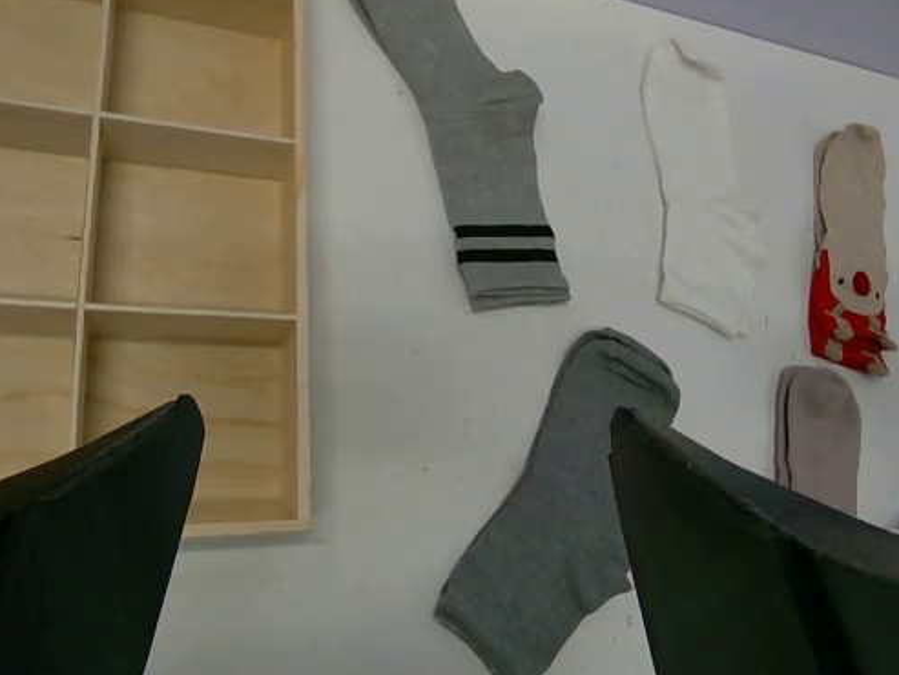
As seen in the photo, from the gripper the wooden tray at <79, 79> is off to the left.
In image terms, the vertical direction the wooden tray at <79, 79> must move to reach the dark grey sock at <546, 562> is down.
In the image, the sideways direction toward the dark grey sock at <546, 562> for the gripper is right.
